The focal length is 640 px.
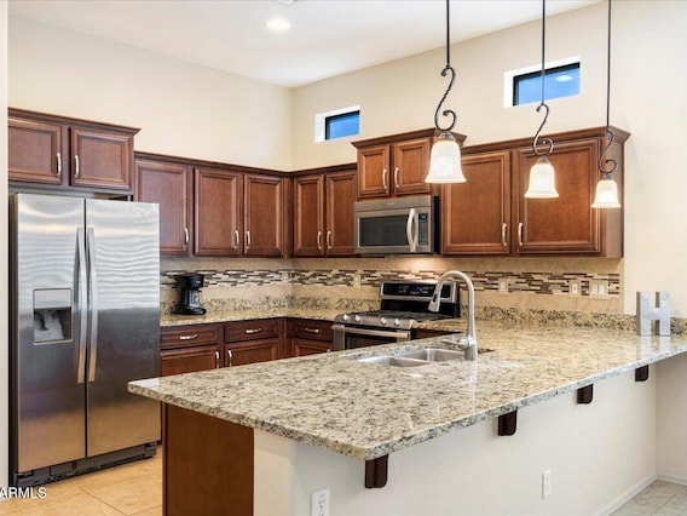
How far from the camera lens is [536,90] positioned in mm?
4694

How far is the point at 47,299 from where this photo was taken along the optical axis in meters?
3.80

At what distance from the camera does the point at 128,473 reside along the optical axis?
160 inches

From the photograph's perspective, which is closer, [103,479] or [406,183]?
[103,479]

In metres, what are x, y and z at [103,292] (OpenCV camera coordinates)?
(-1.53, 0.22, 4.06)

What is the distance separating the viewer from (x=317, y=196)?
5.65m

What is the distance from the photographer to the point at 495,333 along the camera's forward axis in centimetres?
394

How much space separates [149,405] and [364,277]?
2.20m

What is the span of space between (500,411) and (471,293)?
2.72ft

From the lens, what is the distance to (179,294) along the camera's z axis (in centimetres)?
529

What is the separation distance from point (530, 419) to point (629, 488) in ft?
4.34

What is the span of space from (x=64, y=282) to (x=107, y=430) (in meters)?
1.00

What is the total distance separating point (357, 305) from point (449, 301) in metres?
1.10

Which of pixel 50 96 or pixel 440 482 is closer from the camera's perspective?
pixel 440 482

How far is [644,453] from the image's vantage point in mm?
3808

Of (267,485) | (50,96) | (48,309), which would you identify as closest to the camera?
(267,485)

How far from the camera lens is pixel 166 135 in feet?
17.5

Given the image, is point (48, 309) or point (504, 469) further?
point (48, 309)

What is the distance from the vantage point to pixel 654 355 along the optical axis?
3.10 m

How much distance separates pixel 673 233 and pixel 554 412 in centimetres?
171

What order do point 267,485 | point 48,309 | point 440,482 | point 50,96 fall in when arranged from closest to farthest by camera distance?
point 267,485
point 440,482
point 48,309
point 50,96

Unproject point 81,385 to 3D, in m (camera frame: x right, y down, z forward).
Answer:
(-1.63, 0.80, 3.97)

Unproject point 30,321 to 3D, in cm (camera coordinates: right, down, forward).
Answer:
(-183, 37, 373)
